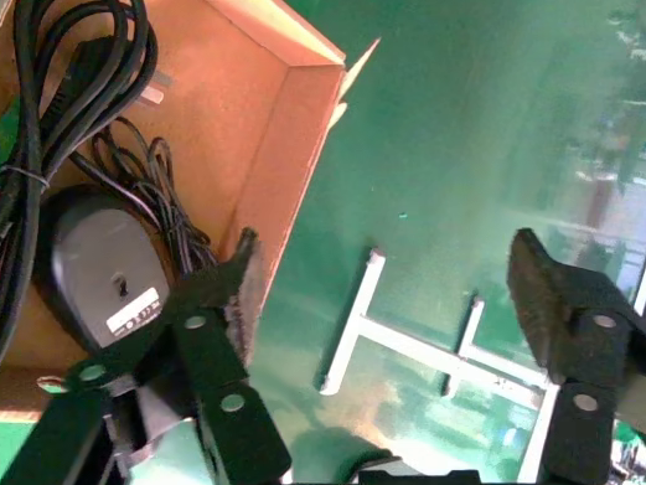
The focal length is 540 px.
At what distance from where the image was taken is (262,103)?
1.221 ft

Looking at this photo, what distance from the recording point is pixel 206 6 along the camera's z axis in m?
0.32

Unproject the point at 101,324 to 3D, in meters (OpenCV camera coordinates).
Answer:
(-0.116, 0.043, 0.292)

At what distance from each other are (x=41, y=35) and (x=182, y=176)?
0.11m

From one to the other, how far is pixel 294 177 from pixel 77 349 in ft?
0.55

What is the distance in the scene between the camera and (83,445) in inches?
3.41

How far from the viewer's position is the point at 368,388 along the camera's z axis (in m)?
2.13

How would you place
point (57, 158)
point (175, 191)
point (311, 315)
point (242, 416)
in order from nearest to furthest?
point (242, 416) → point (57, 158) → point (175, 191) → point (311, 315)

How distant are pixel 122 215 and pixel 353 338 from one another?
5.655ft

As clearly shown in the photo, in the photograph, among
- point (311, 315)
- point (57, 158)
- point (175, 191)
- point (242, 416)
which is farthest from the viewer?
point (311, 315)

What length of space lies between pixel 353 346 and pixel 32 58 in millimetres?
1832

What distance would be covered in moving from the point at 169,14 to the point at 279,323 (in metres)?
1.42

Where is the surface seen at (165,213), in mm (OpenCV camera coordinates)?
(-92, -17, 325)

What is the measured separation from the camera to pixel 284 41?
0.35 m

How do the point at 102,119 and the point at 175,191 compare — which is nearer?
the point at 102,119

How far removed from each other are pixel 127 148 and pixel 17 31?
0.09 m

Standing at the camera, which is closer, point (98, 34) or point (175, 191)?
point (98, 34)

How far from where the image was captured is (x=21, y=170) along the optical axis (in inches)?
9.14

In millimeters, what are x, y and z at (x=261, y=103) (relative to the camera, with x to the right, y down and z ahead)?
(-42, -96, 372)

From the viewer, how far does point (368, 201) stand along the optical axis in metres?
1.83

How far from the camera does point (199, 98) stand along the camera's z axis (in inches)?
13.20

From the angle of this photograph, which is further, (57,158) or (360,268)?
(360,268)

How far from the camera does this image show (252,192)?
37.6 centimetres
